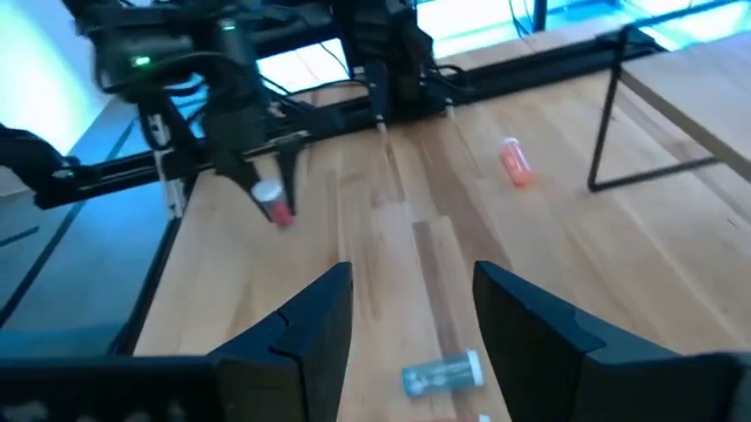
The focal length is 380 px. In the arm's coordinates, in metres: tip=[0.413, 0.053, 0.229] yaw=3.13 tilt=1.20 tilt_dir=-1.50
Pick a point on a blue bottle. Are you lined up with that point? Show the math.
Blue bottle: pixel (450, 374)
Going straight down, the gripper lands: below the picture
Error right in the picture: about -0.004 m
Error up in the picture: about 0.067 m
Picture right, in the arm's axes = (cos(yaw), sin(yaw)) = (cos(3.13), sin(3.13)) = (-1.000, 0.012)
Picture up, in the arm's axes = (-sin(yaw), cos(yaw)) = (-0.012, -1.000)
Move = error right * picture right + error up * picture up = -0.004 * (-1.000, 0.012) + 0.067 * (-0.012, -1.000) = (0.003, -0.067) m
Target = tip + move = (0.413, 0.053) + (0.003, -0.067) = (0.416, -0.014) m
Distance to move = sqrt(0.003^2 + (-0.067)^2) = 0.067 m
Lined up (within 0.02 m)? 0.067 >= 0.02, so no
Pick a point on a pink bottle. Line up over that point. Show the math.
Pink bottle: pixel (512, 157)
Going straight down, the gripper lands: below the picture
Error right in the picture: about 0.105 m
Error up in the picture: about 0.318 m
Picture right, in the arm's axes = (cos(yaw), sin(yaw)) = (cos(3.13), sin(3.13)) = (-1.000, 0.012)
Picture up, in the arm's axes = (-sin(yaw), cos(yaw)) = (-0.012, -1.000)
Move = error right * picture right + error up * picture up = 0.105 * (-1.000, 0.012) + 0.318 * (-0.012, -1.000) = (-0.109, -0.317) m
Target = tip + move = (0.413, 0.053) + (-0.109, -0.317) = (0.304, -0.264) m
Distance to move = sqrt((-0.109)^2 + (-0.317)^2) = 0.335 m
Lined up already (within 0.02 m)? 0.335 >= 0.02, so no
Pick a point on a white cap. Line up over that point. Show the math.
White cap: pixel (266, 191)
Going straight down, the gripper lands: below the picture
Error right in the picture: about -0.160 m
Error up in the picture: about 0.231 m
Picture right, in the arm's axes = (cos(yaw), sin(yaw)) = (cos(3.13), sin(3.13)) = (-1.000, 0.012)
Picture up, in the arm's axes = (-sin(yaw), cos(yaw)) = (-0.012, -1.000)
Move = error right * picture right + error up * picture up = -0.160 * (-1.000, 0.012) + 0.231 * (-0.012, -1.000) = (0.157, -0.233) m
Target = tip + move = (0.413, 0.053) + (0.157, -0.233) = (0.570, -0.180) m
Distance to move = sqrt(0.157^2 + (-0.233)^2) = 0.281 m
Lined up already (within 0.02 m)? 0.281 >= 0.02, so no
